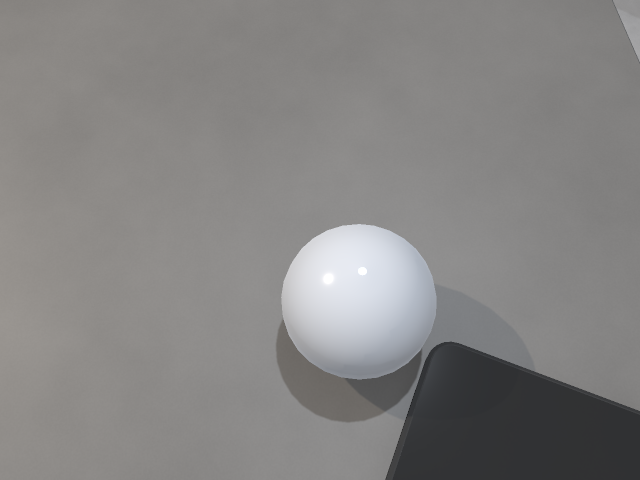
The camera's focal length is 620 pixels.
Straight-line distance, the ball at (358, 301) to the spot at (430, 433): 6.4 cm.
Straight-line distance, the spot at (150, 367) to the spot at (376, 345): 9.8 cm.
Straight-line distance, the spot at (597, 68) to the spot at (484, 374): 17.3 cm.
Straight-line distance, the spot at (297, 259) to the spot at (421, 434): 7.9 cm.
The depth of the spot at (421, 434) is 22.9 cm.
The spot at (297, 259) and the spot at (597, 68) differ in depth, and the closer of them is the spot at (297, 259).
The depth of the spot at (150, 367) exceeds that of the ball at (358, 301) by 4.7 cm.
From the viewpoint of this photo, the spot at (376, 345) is 20.5 cm away.
